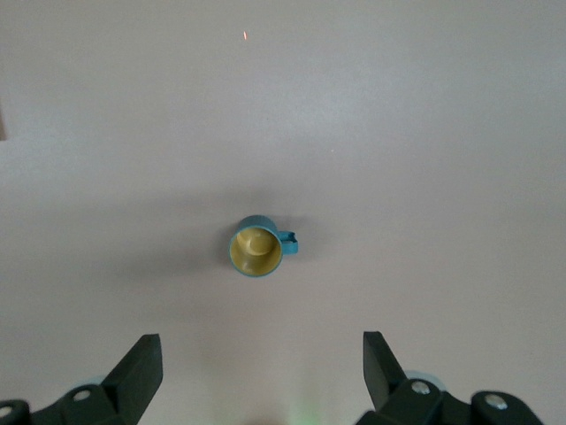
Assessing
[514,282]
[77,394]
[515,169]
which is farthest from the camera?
[514,282]

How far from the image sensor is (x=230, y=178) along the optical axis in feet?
1.901

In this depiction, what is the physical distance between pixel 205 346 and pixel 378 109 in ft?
1.726

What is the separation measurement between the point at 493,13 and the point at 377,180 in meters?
0.317

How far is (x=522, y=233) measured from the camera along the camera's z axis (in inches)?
24.38

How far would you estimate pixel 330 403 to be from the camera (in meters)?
0.679

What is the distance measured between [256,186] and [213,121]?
0.126 meters

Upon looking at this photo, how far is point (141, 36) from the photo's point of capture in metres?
0.529

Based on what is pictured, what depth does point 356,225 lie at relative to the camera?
605 millimetres

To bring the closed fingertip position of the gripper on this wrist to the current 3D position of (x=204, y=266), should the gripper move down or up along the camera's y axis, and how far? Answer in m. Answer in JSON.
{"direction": "down", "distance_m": 0.033}

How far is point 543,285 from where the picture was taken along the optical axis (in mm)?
642

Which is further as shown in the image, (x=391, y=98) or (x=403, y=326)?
(x=403, y=326)

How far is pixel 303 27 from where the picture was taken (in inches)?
21.03

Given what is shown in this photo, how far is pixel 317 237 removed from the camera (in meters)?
0.607

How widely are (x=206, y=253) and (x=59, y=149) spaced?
29.6 cm

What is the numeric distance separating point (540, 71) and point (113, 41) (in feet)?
2.271

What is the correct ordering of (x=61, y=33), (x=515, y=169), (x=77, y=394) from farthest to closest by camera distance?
(x=515, y=169) > (x=61, y=33) > (x=77, y=394)

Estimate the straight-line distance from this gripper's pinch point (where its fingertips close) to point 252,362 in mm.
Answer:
542

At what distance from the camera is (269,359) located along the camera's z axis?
2.144 feet

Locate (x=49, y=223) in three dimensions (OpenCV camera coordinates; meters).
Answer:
(-0.404, 0.017, 0.583)

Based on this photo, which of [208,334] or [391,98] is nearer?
[391,98]

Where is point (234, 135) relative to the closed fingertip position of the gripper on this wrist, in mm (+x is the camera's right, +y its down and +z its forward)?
(-72, -190, 401)

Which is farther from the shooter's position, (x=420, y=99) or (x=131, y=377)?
(x=420, y=99)

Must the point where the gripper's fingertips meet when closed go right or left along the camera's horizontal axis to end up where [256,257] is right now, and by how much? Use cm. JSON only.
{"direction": "left", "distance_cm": 3.9}

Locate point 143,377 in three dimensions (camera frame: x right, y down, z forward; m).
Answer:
(-0.055, 0.064, 0.132)

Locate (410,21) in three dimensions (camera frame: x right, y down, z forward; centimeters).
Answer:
(19.9, -30.5, 53.8)

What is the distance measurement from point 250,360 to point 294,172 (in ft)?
1.206
